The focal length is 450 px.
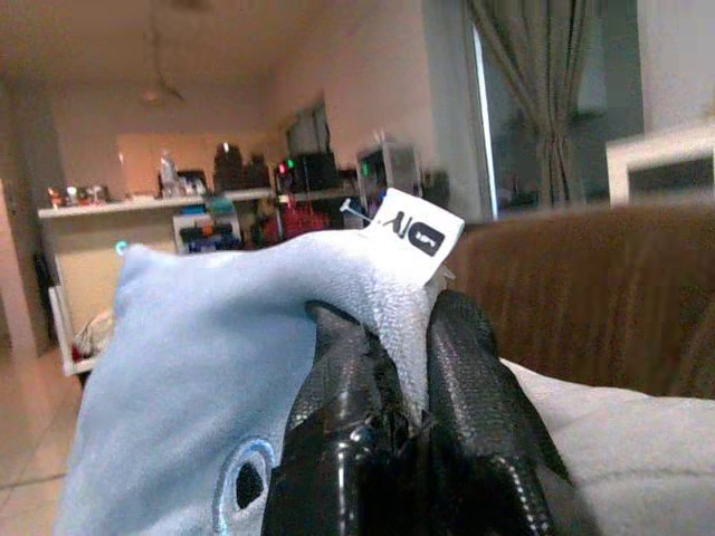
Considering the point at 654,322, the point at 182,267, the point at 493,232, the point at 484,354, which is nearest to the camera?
the point at 484,354

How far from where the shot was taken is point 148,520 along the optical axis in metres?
0.097

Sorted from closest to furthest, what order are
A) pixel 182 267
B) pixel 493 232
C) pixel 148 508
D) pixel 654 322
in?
pixel 148 508 < pixel 182 267 < pixel 654 322 < pixel 493 232

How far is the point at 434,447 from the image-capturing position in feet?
0.208

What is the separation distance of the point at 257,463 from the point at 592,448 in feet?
0.232

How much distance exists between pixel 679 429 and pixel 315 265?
0.068m

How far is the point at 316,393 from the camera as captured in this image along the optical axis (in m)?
0.071

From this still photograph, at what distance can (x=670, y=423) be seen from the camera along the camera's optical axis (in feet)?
0.245

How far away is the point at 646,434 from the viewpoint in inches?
2.87

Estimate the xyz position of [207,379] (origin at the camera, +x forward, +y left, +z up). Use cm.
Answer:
(10.8, 3.6, -2.8)

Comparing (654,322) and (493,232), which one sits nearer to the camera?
(654,322)

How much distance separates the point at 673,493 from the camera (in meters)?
0.065

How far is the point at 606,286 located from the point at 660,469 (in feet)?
1.992

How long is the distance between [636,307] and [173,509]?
59.0 cm

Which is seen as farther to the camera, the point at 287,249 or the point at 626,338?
the point at 626,338

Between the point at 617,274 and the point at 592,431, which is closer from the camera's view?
the point at 592,431

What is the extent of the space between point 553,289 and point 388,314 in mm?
665

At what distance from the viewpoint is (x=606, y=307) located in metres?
0.587

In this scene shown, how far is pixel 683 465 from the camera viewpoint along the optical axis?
6.6 centimetres

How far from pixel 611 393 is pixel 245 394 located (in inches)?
3.44

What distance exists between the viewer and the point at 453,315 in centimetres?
7.7

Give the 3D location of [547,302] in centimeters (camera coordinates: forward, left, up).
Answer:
(67.1, -28.4, -5.9)

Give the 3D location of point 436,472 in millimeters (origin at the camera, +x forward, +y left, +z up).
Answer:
(62, -11, -29)
